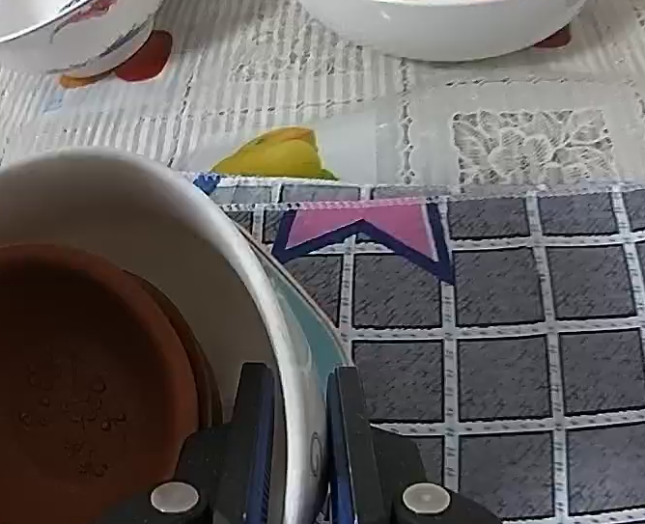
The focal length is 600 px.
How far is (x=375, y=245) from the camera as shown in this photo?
0.854 feet

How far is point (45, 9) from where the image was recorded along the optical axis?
37.5 centimetres

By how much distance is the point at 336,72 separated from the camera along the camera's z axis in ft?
1.041

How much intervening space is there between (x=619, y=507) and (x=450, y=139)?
181 millimetres

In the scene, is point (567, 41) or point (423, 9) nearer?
point (423, 9)

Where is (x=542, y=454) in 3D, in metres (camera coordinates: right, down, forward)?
(0.084, 0.074, 0.209)

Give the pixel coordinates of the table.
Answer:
(626, 347)

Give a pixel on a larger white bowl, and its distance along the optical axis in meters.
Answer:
[442,29], 0.251 meters

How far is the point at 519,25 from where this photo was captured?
0.824 feet

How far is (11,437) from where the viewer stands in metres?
0.122

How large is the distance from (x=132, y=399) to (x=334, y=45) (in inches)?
10.38

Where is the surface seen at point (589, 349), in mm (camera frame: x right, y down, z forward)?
(108, 36, 223)

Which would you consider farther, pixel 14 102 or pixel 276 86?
pixel 14 102

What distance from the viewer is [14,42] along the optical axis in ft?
0.893

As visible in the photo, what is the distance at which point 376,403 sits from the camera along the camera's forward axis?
230 millimetres

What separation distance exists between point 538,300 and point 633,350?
4.7cm

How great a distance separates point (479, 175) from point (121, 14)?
21.0 centimetres

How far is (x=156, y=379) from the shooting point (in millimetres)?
119
